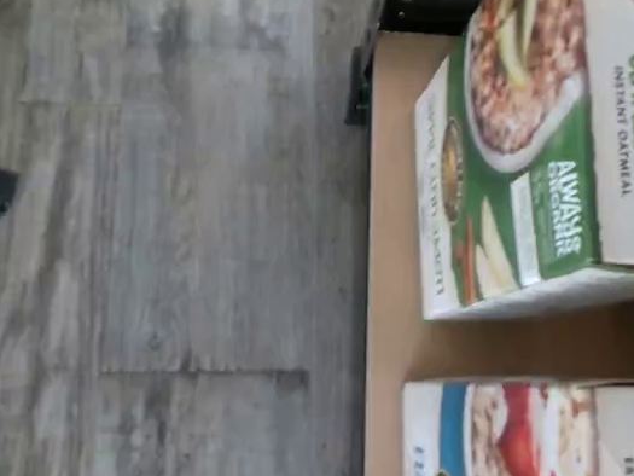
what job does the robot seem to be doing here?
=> Possibly picking or stocking food boxes
Quick one: depth of the green box at pixel [557, 128]? Roughly is fine.
=> 0.22 metres
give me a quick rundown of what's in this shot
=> Two oatmeal boxes sit on a tan surface at the right, with a grey wood-look floor on the left.
Okay, the surface at [246, 388] versus the surface at [633, 308]: which one's closer to the camera?
=> the surface at [633, 308]
From the camera's point of view, which is nearer: the shelf at pixel [390, 299] or the surface at [110, 149]?
=> the shelf at pixel [390, 299]
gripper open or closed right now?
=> Can't tell, jaws aren't clearly visible
How much farther into the scene does the surface at [98, 392] lie than the surface at [475, 458]? Roughly is fine.
=> 0.19 metres
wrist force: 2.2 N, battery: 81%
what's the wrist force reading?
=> The wrist force reads 2.2 N.
